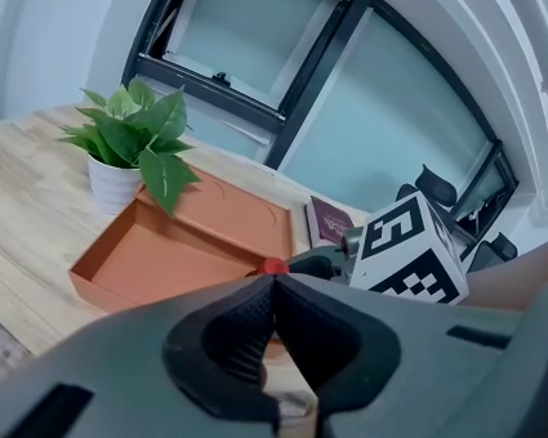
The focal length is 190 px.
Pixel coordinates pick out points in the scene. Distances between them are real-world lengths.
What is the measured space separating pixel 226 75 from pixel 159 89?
0.390 m

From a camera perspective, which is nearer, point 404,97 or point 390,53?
point 390,53

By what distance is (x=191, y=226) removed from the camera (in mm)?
250

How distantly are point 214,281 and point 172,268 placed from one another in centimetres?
6.2

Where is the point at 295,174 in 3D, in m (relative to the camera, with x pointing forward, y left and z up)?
(1.200, -0.140, 0.278)

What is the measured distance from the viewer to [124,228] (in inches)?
9.14

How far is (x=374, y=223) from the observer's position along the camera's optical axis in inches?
6.58

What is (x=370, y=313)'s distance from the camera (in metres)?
0.065

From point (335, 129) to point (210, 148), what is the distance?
0.766 metres

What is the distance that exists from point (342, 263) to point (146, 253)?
9.90 inches

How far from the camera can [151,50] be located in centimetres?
67.0

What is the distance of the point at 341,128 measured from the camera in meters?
1.034

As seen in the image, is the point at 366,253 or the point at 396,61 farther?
the point at 396,61

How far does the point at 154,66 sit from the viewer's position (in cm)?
68.9

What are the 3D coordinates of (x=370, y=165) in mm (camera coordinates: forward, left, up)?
(1189, -649, 339)

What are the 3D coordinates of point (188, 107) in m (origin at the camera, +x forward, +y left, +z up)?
(0.866, 0.455, 0.577)

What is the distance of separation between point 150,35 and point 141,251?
1.087m

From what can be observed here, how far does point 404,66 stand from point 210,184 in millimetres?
1295

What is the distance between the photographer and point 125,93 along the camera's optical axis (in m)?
0.210

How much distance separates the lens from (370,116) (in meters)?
0.993

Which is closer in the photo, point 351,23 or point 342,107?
point 351,23

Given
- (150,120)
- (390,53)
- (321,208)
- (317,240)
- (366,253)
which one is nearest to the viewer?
(366,253)

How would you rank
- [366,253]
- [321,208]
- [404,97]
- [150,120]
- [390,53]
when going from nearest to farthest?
[366,253] < [150,120] < [321,208] < [390,53] < [404,97]
